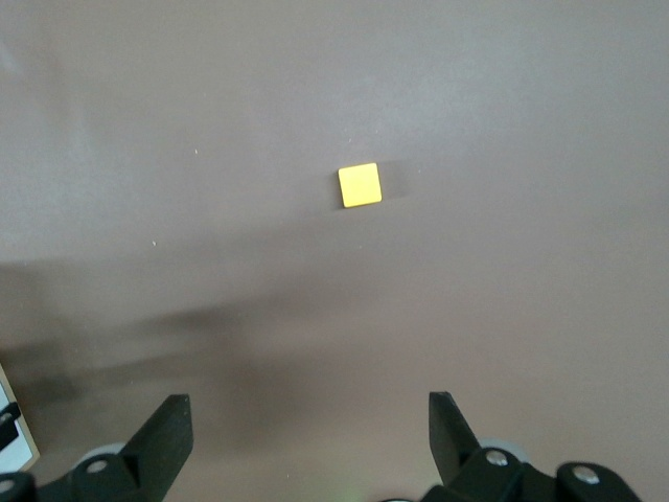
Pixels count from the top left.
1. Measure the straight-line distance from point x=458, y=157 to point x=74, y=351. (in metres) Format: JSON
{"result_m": 0.663}
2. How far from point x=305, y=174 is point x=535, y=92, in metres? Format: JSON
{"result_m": 0.327}
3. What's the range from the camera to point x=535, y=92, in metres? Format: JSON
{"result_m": 0.533}
